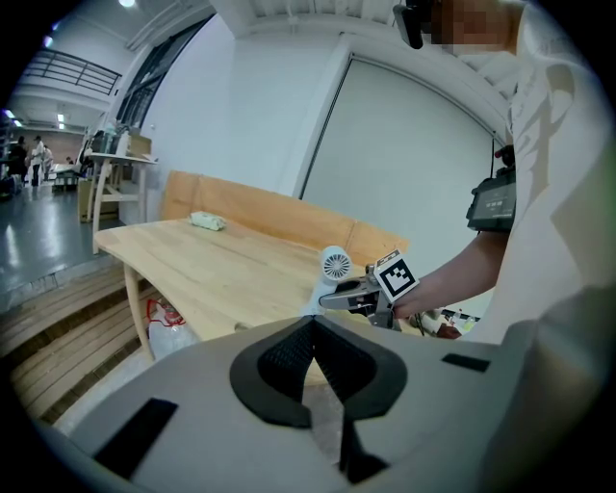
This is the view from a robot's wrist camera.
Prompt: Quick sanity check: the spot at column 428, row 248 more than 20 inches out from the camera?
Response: yes

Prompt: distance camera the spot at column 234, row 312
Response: The camera is 10.2 inches from the spot at column 234, row 312.

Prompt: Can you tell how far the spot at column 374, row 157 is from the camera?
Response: The spot at column 374, row 157 sits about 39.2 inches away.

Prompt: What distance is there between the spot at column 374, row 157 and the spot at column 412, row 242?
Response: Around 30.3 inches, point to point.

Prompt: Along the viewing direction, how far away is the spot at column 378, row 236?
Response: Roughly 35.2 inches.

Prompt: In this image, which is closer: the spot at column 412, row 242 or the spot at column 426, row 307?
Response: Should be the spot at column 426, row 307.

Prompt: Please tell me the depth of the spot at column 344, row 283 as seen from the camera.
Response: 13.3 inches from the camera.

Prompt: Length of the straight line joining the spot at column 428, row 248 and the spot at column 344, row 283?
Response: Roughly 48.5 inches in a straight line.

